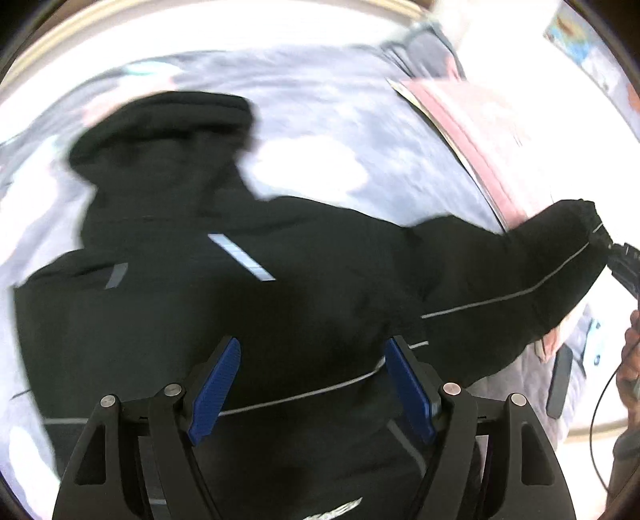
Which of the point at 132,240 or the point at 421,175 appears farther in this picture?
the point at 421,175

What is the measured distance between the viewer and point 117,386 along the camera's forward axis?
0.536ft

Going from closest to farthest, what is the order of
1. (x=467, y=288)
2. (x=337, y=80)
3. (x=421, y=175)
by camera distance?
(x=467, y=288) < (x=421, y=175) < (x=337, y=80)

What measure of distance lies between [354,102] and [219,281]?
0.451m

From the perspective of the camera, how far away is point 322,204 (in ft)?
0.947

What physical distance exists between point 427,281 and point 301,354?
0.536ft

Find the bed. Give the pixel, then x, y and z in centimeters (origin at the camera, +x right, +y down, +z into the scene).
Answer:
[320, 119], at (0.8, -27.3, 38.0)

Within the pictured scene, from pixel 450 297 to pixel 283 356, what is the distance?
0.192m

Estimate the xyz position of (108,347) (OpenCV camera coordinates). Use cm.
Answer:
(-20.8, 7.5, 17.5)

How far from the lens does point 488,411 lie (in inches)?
2.46

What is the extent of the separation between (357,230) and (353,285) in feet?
0.232

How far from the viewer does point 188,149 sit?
0.270 metres

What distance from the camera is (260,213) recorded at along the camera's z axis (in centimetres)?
26.1

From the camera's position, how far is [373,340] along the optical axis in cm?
23.8

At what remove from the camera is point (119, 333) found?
18.3cm

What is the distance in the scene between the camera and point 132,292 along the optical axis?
0.202 metres

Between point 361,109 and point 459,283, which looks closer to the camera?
point 459,283

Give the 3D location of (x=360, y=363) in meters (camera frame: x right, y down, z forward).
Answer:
(0.043, 0.088, 0.227)
